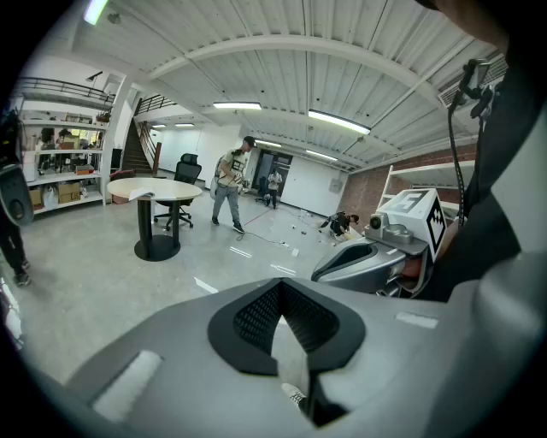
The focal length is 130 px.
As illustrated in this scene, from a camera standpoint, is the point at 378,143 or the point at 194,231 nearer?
the point at 194,231

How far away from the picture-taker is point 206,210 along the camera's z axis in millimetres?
2822

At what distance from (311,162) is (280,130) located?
1810 millimetres

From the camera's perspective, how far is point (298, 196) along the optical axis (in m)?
5.395

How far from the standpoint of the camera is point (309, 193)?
209.00 inches

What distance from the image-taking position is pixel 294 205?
5473 millimetres

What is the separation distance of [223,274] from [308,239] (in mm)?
2037

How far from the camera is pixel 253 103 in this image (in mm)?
2045

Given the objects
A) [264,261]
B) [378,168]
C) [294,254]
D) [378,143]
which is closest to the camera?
[264,261]

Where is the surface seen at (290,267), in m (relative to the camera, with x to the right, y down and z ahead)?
(0.195, 0.678, 1.694)

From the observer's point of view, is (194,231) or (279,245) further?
(279,245)

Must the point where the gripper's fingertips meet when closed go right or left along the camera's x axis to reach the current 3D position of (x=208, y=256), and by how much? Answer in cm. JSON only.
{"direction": "left", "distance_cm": 82.9}

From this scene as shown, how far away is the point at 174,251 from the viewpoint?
4.179 feet

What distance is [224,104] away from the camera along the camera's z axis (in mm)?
2208

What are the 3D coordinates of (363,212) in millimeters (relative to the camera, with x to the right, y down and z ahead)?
(2672, -159, 3498)

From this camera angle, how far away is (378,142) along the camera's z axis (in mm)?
2434

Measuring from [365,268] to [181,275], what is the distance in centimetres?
145.1

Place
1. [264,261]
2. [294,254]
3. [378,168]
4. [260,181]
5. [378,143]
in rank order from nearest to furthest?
1. [264,261]
2. [294,254]
3. [378,143]
4. [378,168]
5. [260,181]

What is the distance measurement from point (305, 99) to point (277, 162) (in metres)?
3.213

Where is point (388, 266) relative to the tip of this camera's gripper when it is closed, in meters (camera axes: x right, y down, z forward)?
(0.118, 0.001, 0.002)

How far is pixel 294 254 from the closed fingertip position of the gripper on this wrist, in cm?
205.6

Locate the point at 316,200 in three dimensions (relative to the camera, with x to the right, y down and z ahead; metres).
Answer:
(1.736, -0.734, 5.336)

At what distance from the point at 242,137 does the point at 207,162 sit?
1.703 metres

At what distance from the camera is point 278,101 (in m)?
2.318

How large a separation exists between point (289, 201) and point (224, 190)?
12.098 ft

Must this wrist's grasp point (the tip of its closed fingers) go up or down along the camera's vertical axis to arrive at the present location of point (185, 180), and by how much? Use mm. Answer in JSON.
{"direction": "up", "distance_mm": 673}

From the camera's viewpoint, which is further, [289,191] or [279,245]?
[289,191]
